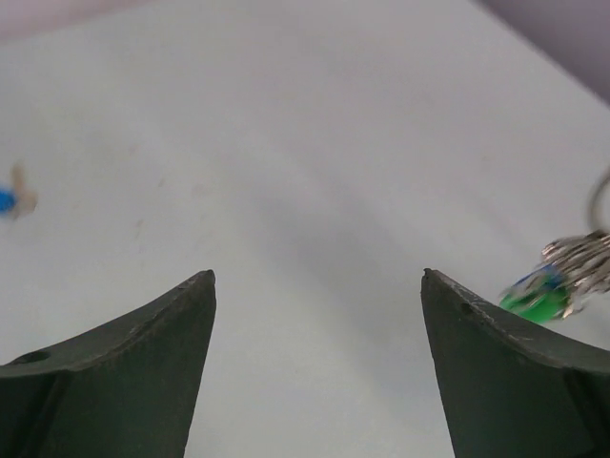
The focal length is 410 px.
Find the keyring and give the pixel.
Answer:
[592, 200]

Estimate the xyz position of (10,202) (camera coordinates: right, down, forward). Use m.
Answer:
(-0.255, -0.023, 0.366)

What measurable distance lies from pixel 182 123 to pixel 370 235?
0.230 metres

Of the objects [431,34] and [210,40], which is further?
[431,34]

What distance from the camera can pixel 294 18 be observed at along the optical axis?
552 millimetres

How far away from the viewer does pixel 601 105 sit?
57.3 centimetres

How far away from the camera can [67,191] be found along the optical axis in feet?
1.260

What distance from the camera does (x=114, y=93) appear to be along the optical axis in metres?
0.446

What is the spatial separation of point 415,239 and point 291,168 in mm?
149

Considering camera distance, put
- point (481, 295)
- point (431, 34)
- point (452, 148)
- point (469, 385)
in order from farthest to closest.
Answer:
point (431, 34)
point (452, 148)
point (481, 295)
point (469, 385)

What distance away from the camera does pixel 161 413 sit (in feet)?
0.328

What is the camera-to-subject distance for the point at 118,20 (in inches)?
19.57

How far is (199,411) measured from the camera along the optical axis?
12.36 inches

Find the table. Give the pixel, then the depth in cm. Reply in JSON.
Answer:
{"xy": [297, 114], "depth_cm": 47.2}

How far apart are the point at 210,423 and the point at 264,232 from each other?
16.9cm

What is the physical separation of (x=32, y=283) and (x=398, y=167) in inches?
14.40

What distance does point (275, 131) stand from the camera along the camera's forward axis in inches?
17.96

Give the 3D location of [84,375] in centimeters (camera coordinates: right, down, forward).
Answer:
(-3.6, 2.4, 6.9)

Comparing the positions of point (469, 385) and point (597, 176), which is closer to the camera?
point (469, 385)
